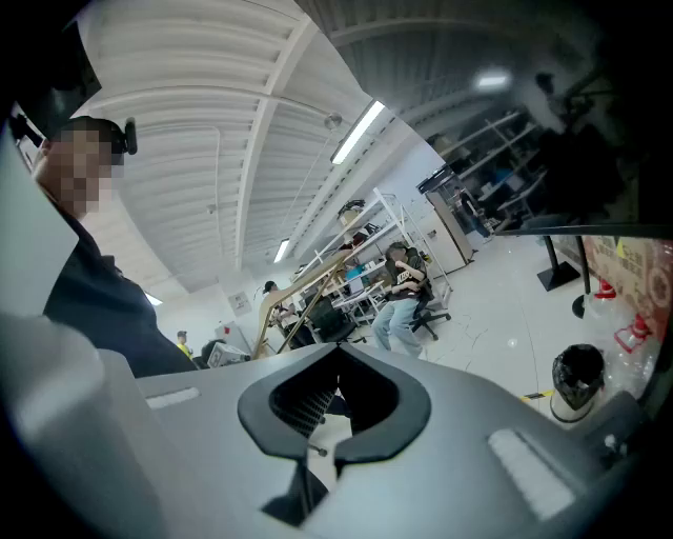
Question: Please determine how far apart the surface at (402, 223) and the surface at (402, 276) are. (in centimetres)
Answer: 77.3 cm

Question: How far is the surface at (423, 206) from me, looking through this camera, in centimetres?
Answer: 308.4 cm

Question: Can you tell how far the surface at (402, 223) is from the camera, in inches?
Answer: 82.5 in

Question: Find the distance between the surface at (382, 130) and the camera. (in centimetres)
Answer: 210.8 cm

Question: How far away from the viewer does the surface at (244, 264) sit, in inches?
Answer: 156.6 in

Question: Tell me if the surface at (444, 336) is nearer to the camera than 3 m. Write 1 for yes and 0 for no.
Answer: 1

